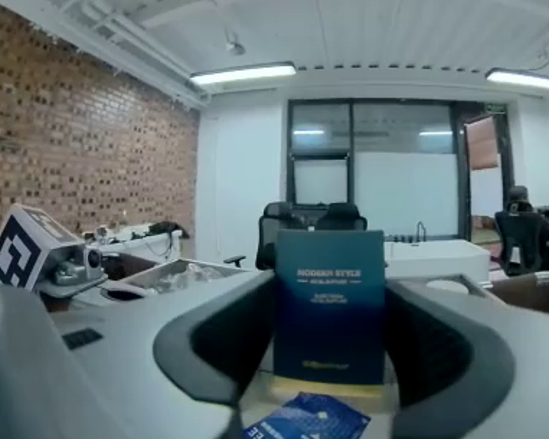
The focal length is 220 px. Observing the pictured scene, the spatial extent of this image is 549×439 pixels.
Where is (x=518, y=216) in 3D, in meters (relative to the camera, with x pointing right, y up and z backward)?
(2.132, -0.115, -1.202)

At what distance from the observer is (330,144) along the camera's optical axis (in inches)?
112.32

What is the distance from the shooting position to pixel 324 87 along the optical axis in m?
2.43

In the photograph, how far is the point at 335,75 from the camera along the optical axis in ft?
7.42

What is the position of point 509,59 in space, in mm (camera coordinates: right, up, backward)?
(2629, 1731, -1080)

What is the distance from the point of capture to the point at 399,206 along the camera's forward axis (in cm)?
265.5

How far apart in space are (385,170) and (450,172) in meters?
0.97

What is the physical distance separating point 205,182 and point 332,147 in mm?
1955

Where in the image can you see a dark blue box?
(329, 301)

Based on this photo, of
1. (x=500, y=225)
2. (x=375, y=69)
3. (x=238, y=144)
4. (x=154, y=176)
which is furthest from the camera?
(x=238, y=144)

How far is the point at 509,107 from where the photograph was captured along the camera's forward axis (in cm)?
162.4

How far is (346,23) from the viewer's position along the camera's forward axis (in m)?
1.41

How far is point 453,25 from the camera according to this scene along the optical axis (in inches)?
39.48

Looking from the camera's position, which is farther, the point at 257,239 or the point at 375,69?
the point at 257,239

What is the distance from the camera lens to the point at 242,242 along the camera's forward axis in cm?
320.6

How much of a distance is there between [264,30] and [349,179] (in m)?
2.12

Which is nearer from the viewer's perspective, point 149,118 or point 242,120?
point 149,118

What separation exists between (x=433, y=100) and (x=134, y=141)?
12.944 ft
